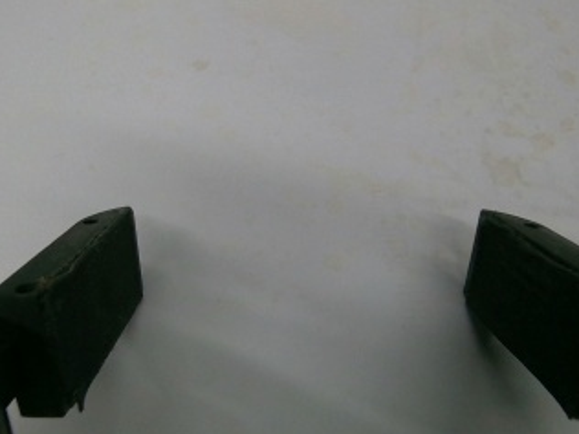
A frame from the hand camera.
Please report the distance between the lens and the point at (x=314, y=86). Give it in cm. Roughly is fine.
14 centimeters.
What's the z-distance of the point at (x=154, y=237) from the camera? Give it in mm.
112 millimeters.
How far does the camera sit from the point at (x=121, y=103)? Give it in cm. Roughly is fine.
13 centimeters.
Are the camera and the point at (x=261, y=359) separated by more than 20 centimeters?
No.
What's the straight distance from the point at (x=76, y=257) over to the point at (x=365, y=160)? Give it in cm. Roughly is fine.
9 centimeters.
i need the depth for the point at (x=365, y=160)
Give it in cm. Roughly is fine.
13 centimeters.
